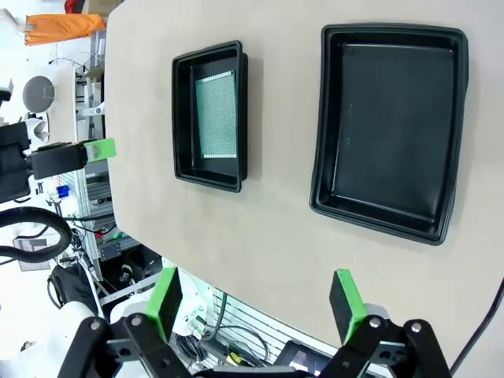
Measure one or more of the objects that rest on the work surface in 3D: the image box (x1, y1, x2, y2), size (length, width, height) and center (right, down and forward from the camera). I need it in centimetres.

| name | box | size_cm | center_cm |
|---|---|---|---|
| black plastic tray | [310, 24, 469, 245] | [18.8, 13.5, 3.1] | [12.7, -5.8, 23.1] |
| black plastic tray | [172, 41, 248, 192] | [19.0, 13.6, 3.0] | [-5.7, -10.0, 37.8] |

